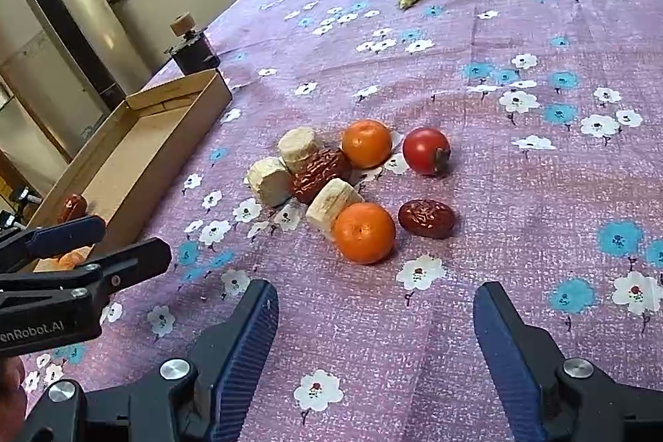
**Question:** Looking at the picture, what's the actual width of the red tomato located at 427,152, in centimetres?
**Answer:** 3.0 cm.

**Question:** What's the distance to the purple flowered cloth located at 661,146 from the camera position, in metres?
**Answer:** 0.213 m.

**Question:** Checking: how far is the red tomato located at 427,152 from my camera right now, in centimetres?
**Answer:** 24.7 cm.

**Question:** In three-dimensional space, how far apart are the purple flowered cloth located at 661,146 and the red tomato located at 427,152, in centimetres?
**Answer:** 15.3 cm.

